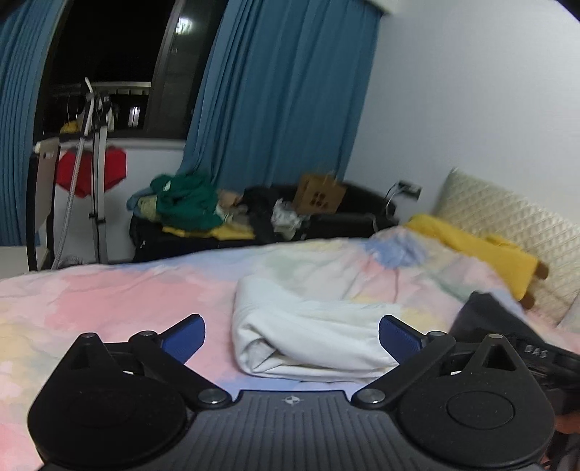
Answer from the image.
Which is nearer in depth, the red garment or the point at column 257, row 158? red garment
Locate a brown paper bag and estimate the distance from the camera (m). column 319, row 196, 1.99 meters
Give the pixel coordinates of the quilted cream headboard. column 508, row 225
What distance is the point at column 373, row 263 from the camera at in m? 0.99
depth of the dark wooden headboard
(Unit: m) Not in frame.
Camera-to-point at column 170, row 165 range in m? 1.66
